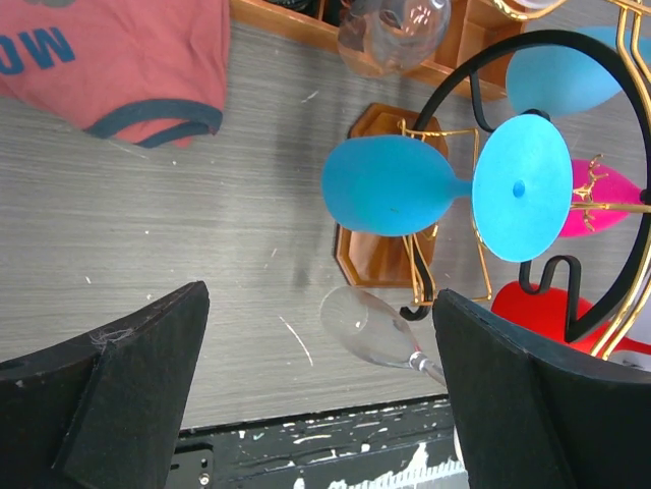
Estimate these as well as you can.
The point at x=184, y=351 and the point at x=420, y=31: which is further from the camera?
Answer: point at x=420, y=31
please estimate depth for the point at x=424, y=470
Measure in m.
Answer: 0.584
How far does the camera sit from the point at x=38, y=98 in m?
Answer: 0.315
Give the depth of the point at x=390, y=447 relative to the camera. Measure in m.
Answer: 0.552
Please report the distance between the lens and the point at x=128, y=346. Measure in m.
Answer: 0.089
